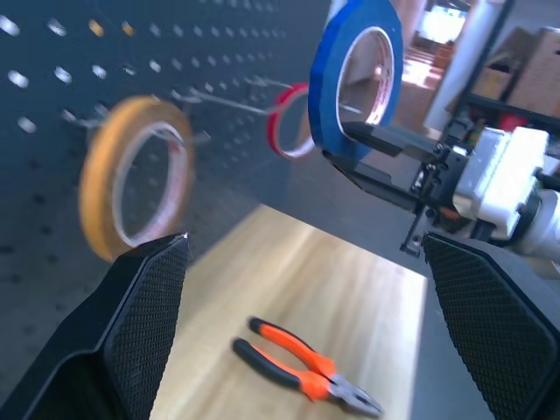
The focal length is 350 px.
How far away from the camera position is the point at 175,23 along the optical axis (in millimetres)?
246

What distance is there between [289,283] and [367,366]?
0.436 ft

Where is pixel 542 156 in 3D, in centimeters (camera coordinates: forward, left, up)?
(17.9, -13.8, 2.9)

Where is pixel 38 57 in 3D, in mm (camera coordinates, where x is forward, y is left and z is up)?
(172, 122, 78)

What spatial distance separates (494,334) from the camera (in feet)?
0.23

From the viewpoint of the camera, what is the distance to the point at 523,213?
211 millimetres

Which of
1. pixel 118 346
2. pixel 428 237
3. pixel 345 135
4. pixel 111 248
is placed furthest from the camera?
pixel 345 135

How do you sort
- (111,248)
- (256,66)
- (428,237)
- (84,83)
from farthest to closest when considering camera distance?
1. (256,66)
2. (84,83)
3. (111,248)
4. (428,237)

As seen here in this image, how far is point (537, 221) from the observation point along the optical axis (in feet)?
0.68

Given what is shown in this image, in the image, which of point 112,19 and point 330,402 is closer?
point 112,19

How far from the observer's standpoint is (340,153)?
248 millimetres

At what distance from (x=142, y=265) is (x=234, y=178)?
380 millimetres

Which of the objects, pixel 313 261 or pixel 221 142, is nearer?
pixel 221 142

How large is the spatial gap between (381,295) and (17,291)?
39.2 cm

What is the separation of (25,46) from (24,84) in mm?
18

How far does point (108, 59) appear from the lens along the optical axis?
0.21 metres

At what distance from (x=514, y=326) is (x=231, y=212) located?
43.4cm

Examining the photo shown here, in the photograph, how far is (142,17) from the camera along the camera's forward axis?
0.22 meters

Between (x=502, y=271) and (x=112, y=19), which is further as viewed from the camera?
(x=112, y=19)

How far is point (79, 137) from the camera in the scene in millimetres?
209

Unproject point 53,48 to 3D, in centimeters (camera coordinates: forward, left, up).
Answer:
(17.6, 11.7, 8.5)

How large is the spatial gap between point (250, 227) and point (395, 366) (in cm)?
27.0

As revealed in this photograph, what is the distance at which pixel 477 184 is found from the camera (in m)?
0.19
